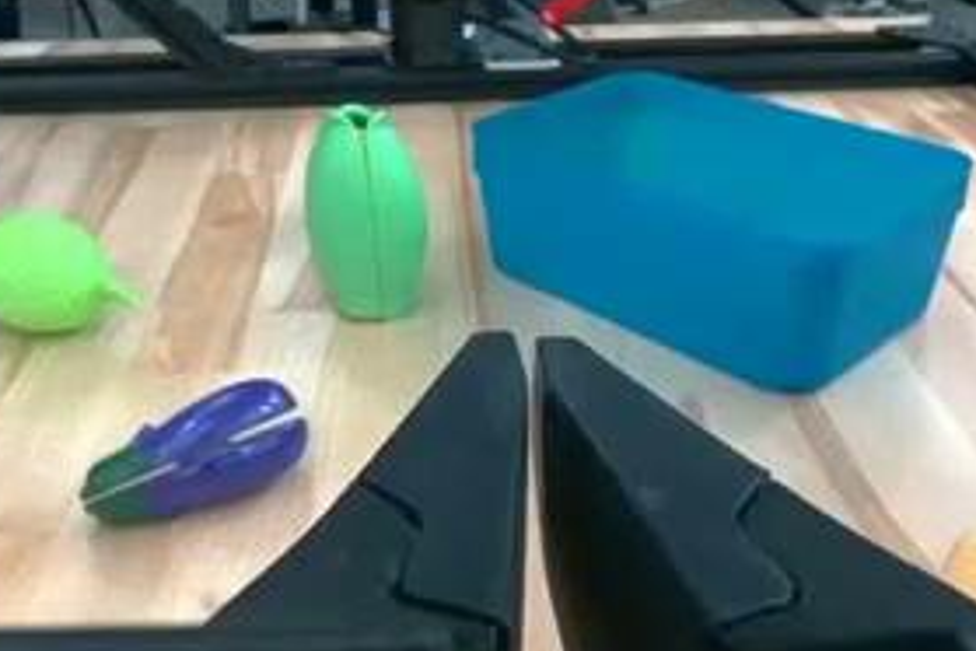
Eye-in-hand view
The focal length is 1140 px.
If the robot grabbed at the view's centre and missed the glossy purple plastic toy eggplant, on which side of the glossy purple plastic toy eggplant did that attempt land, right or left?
right
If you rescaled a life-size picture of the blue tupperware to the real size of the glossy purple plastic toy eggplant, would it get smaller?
yes
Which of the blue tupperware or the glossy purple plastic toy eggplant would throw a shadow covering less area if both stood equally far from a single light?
the glossy purple plastic toy eggplant
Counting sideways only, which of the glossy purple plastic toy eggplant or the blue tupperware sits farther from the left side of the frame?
the blue tupperware
